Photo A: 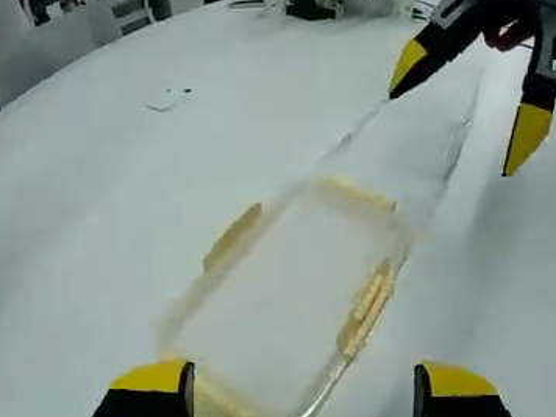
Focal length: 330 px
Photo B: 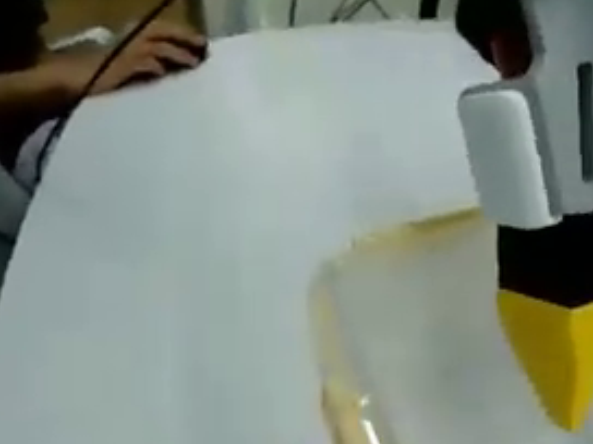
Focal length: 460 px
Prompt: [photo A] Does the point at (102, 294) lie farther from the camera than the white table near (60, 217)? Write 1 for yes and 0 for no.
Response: 0

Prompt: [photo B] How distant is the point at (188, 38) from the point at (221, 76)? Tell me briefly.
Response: Straight line: 8 centimeters.

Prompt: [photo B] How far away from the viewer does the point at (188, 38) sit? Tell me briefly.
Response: The point at (188, 38) sits about 50 centimeters away.

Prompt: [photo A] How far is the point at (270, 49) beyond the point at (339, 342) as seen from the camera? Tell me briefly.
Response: The point at (270, 49) is farther by 38 centimeters.

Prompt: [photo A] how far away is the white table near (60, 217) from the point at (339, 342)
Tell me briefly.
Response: That's roughly 29 centimeters.

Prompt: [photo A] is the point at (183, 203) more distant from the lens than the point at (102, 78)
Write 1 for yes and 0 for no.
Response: 0

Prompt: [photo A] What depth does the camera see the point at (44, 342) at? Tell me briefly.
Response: The point at (44, 342) sits about 19 centimeters away.

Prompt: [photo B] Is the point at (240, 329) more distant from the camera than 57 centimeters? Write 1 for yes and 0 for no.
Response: 0

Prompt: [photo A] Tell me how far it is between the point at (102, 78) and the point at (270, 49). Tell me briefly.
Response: Close to 35 centimeters.

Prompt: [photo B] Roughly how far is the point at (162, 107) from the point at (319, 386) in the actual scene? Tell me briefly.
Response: approx 34 centimeters

